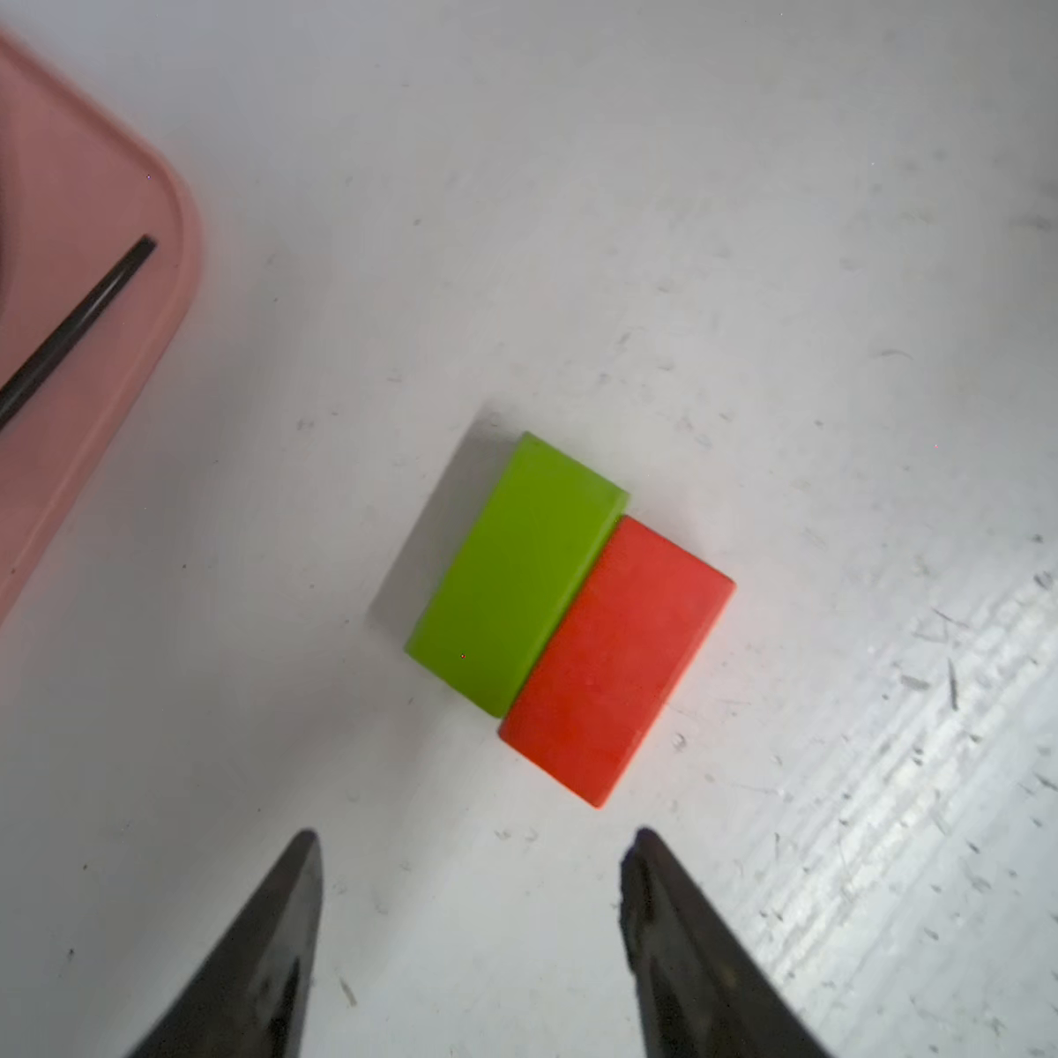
| the green brick width estimate (cm) | 2.9 |
| approx. length of the green brick (cm) | 6.0 |
